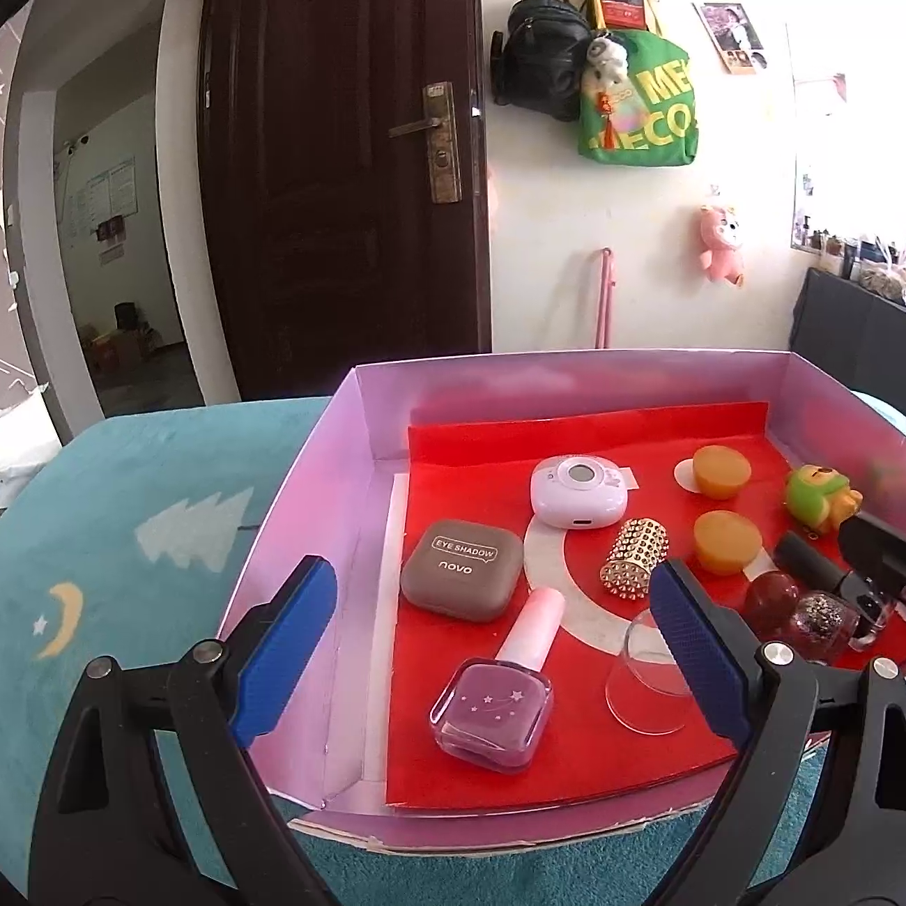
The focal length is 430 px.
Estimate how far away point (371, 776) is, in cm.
11.2
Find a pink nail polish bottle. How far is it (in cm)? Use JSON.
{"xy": [491, 712], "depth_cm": 11.7}
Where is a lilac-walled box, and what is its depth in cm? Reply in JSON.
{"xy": [344, 492], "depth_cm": 21.0}
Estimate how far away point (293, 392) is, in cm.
112.5
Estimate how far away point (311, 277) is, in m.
0.91
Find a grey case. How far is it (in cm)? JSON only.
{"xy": [464, 567], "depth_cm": 17.7}
